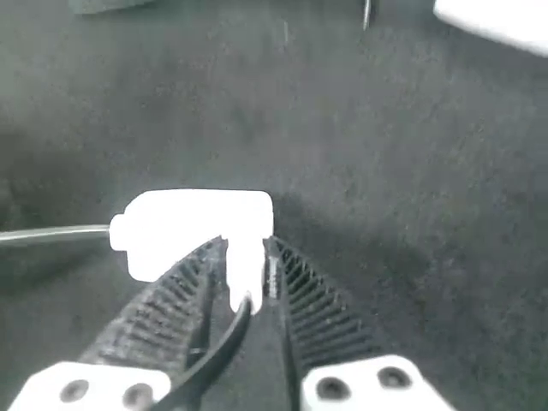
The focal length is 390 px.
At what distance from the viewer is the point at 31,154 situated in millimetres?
152

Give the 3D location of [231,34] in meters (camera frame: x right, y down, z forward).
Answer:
(-0.014, -0.061, 0.144)

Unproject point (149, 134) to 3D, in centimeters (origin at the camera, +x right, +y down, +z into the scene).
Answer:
(-4.5, -2.5, 14.8)

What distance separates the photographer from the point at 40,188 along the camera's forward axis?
0.153 metres

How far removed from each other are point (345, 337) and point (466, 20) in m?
0.117

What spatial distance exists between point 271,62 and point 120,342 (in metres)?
0.106

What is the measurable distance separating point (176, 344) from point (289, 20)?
0.115m

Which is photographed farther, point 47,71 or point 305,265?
point 47,71

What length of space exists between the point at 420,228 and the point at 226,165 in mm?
76

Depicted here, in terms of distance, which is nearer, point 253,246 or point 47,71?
point 253,246

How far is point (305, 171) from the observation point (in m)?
0.145

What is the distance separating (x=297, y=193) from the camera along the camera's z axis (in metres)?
0.146

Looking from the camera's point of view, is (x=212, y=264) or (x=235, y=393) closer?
(x=212, y=264)

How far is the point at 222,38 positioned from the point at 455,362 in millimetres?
149

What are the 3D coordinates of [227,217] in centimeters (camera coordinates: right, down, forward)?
(-1.4, 0.6, 13.0)

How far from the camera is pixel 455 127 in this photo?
14.0 cm

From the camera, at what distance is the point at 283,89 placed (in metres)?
0.144

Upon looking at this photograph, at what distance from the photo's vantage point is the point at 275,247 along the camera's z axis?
0.416 ft

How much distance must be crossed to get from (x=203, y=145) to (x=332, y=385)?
98mm

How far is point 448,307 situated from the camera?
0.145 metres

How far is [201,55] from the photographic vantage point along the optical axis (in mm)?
145
